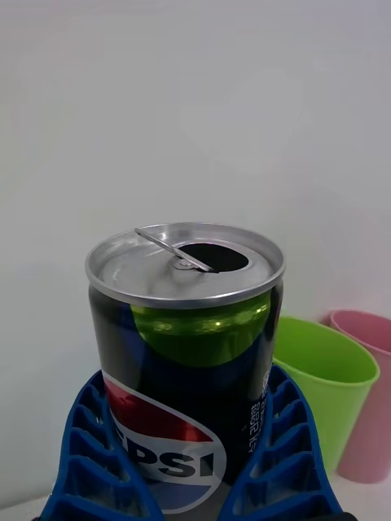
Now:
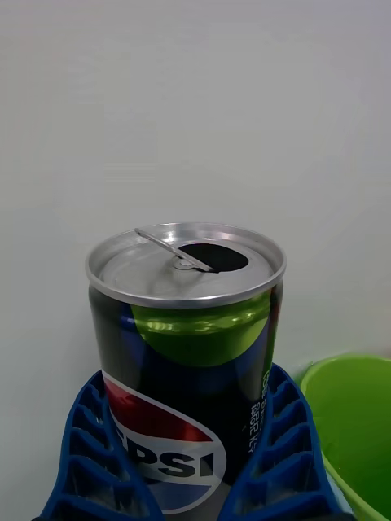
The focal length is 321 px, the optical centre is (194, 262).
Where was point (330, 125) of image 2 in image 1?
[270, 176]
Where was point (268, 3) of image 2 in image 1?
[243, 120]
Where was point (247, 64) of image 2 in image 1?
[233, 143]
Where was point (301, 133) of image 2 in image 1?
[256, 177]
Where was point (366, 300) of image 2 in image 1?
[292, 283]
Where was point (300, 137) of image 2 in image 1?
[255, 179]
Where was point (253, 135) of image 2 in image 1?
[233, 175]
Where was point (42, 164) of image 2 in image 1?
[140, 174]
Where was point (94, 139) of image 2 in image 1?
[163, 166]
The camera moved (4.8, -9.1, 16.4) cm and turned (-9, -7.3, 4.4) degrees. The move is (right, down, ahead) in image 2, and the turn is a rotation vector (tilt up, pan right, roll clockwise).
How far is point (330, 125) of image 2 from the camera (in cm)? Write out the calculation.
Match in image 1: (270, 176)
Lens distortion: small
Without the rotation = (270, 176) rotated by (9, 7.3, -4.4) degrees = (311, 106)
Shift in x = 311 − 330 = -19 px
Pixels from centre = 311 − 194 = 117 px
Depth = (focal length × move right − pixels from centre × move ahead) ÷ shift = (321 × 4.8 − 117 × 16.4) ÷ (-19) = (1540.8 − 1918.8) ÷ (-19) = -378 ÷ (-19) = 19.9 cm
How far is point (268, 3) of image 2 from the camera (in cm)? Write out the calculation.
Match in image 1: (243, 120)
Lens distortion: small
Without the rotation = (243, 120) rotated by (9, 7.3, -4.4) degrees = (278, 44)
Shift in y = 44 − 3 = 41 px
Pixels from centre = 44 − 262 = -218 px
Depth = (focal length × move down − pixels from centre × move ahead) ÷ shift = (321 × (-9.1) − (-218) × 16.4) ÷ 41 = (-2921.1 − (-3575.2)) ÷ 41 = 654.1 ÷ 41 = 16.0 cm
